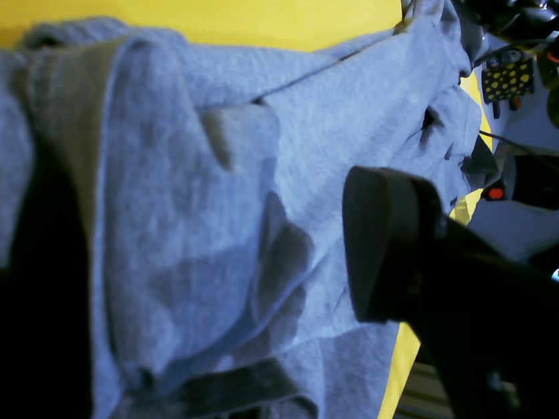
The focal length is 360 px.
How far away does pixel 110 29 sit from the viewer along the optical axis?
10.0 centimetres

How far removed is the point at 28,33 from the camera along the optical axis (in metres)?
0.09

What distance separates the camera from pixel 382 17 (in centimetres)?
27.9

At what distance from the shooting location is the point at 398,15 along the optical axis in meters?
0.31

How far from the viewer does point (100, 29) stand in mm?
98

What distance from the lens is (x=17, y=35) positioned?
0.09 meters

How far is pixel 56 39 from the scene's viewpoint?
90 mm

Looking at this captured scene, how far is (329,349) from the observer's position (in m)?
0.18
